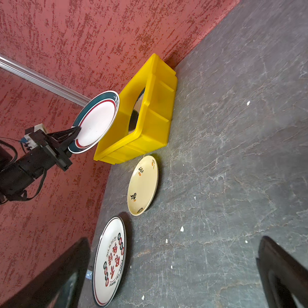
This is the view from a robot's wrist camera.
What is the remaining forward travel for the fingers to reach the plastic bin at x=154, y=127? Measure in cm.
35.2 cm.
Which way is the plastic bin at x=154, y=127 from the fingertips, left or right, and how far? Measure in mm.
37 mm left.
